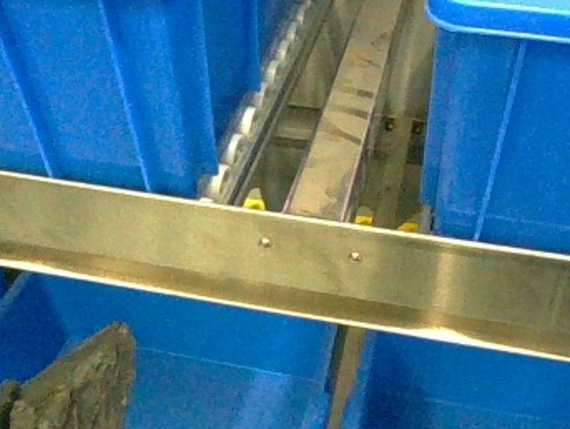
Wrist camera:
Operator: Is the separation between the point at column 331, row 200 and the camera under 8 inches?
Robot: No
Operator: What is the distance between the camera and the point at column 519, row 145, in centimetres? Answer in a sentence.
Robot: The estimated depth of the point at column 519, row 145 from the camera is 33 centimetres.
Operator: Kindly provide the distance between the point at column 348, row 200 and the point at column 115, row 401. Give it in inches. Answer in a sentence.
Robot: Measured point to point, the point at column 348, row 200 and the point at column 115, row 401 are 14 inches apart.
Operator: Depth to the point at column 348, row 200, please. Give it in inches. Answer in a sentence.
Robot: The z-distance from the camera to the point at column 348, row 200 is 17 inches.
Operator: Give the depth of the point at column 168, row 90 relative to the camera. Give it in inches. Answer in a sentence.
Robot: The point at column 168, row 90 sits 15 inches from the camera.
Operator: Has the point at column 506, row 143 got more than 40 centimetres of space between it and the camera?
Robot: No
